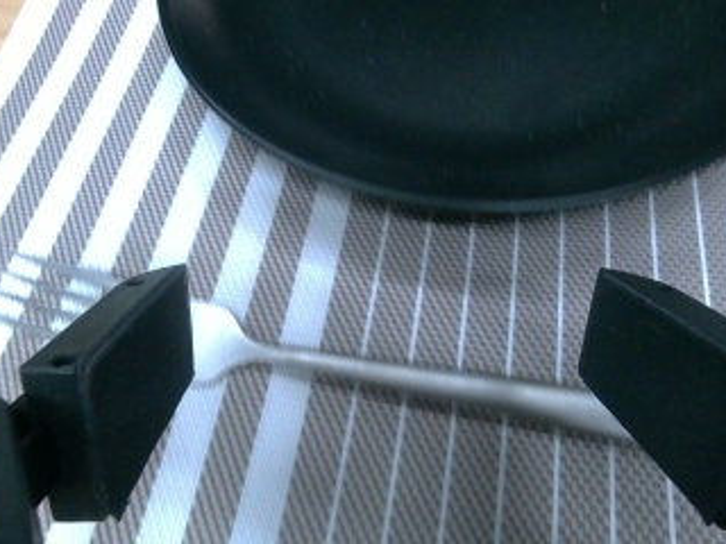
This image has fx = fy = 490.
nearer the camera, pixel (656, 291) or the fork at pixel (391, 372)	pixel (656, 291)
